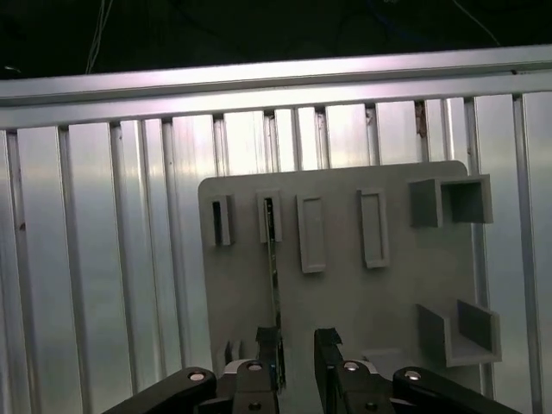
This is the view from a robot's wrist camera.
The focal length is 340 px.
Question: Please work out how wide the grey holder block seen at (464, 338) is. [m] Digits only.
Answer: 0.055

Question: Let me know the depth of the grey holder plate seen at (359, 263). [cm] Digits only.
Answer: 26.0

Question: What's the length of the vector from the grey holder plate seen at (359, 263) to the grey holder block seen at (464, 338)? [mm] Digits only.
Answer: 94

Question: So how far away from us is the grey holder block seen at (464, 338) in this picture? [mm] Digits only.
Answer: 250

